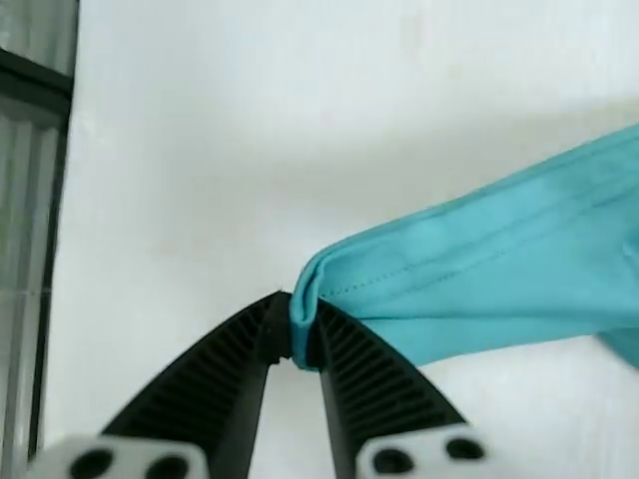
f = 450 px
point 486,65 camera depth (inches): 10.1
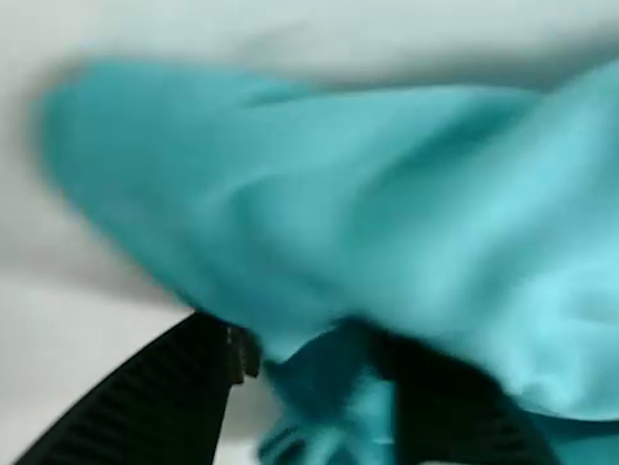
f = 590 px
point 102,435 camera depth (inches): 3.4
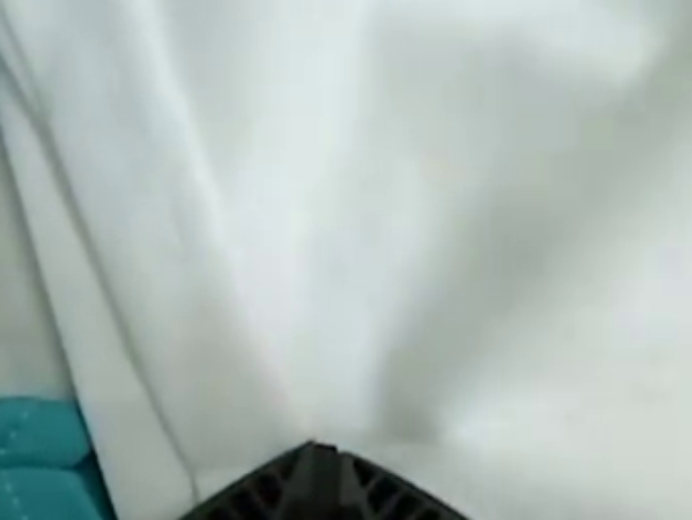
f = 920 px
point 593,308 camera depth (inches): 5.0
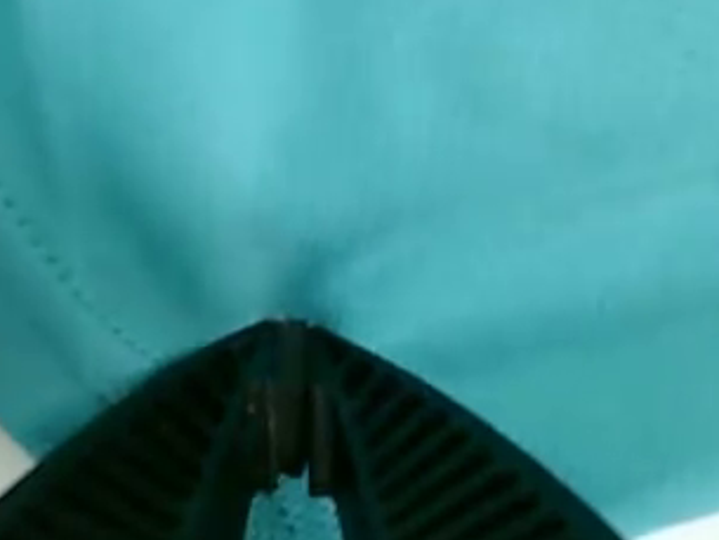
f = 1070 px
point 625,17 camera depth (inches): 4.9
